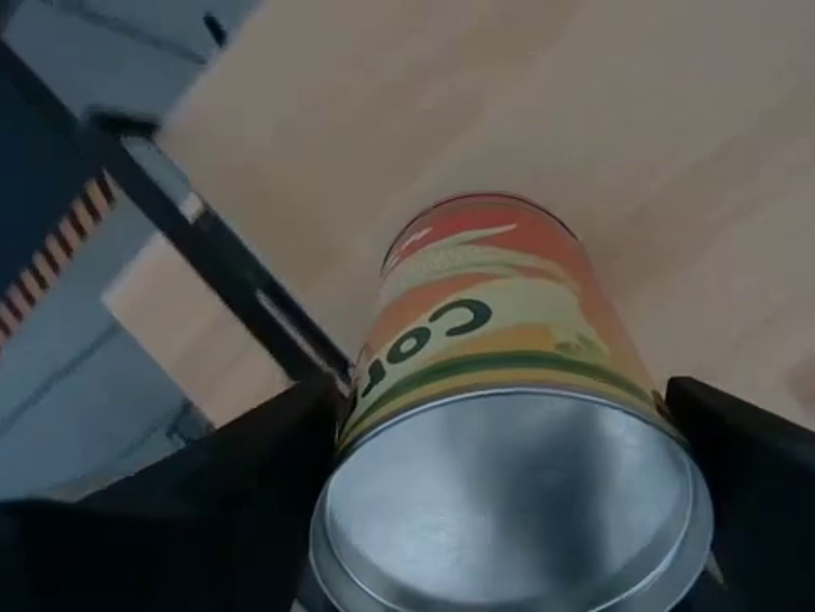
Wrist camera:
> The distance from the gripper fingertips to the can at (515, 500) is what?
approximately 2.1 cm
